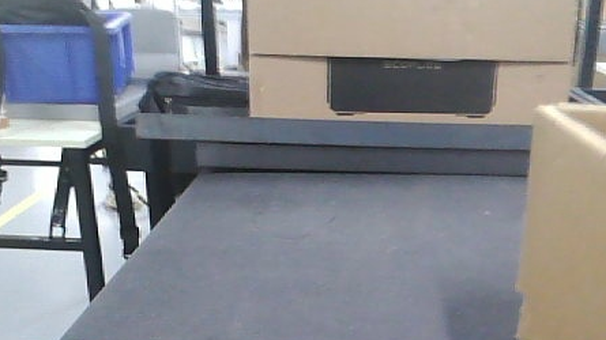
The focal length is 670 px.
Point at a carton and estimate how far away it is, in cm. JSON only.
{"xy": [417, 21], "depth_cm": 94.3}
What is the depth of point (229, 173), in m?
1.04
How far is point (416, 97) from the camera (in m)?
0.98
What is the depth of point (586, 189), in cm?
37.0
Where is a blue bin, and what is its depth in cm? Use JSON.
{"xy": [51, 57], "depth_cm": 145.2}
